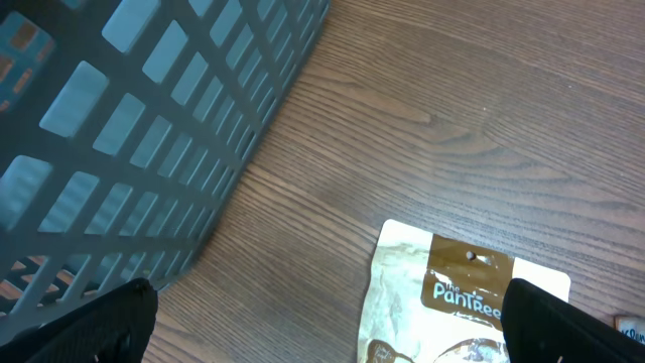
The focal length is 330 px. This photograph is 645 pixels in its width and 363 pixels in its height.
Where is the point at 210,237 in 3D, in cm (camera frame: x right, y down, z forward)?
(-10.8, 5.2, 30.9)

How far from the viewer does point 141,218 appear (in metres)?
0.184

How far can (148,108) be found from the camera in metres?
0.148

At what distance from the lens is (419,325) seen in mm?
255

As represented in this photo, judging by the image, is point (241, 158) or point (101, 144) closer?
point (101, 144)

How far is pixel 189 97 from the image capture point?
0.169 metres

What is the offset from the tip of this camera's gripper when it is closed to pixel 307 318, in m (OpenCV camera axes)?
(-0.013, 0.085, 0.191)

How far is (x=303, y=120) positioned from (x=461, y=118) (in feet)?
0.496

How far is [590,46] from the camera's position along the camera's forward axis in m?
0.312

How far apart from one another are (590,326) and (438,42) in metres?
0.320

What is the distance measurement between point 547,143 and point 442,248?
0.139 meters

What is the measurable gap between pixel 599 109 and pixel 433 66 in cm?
15.4

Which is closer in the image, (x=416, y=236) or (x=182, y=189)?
(x=182, y=189)

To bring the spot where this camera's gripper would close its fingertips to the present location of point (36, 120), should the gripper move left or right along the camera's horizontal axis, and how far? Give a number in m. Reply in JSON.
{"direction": "left", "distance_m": 0.093}

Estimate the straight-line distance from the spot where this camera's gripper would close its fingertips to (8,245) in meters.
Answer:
0.116

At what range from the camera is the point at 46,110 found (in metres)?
0.107

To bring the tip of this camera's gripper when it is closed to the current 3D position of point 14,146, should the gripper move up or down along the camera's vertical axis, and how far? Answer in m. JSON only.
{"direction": "up", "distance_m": 0.045}

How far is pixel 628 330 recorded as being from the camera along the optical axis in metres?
0.257

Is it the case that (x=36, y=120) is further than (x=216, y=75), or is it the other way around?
(x=216, y=75)

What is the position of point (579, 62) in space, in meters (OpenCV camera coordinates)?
(0.245, -0.115, 0.310)

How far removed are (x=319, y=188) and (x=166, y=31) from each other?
0.196m

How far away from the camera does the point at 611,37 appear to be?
0.312m

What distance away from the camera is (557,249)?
0.276 meters

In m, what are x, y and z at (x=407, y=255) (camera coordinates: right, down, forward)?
(0.071, 0.062, 0.278)

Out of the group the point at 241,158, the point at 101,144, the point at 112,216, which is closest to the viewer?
the point at 101,144

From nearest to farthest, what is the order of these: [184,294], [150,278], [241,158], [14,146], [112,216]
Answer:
1. [14,146]
2. [112,216]
3. [150,278]
4. [241,158]
5. [184,294]

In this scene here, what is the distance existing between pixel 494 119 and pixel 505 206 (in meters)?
0.082
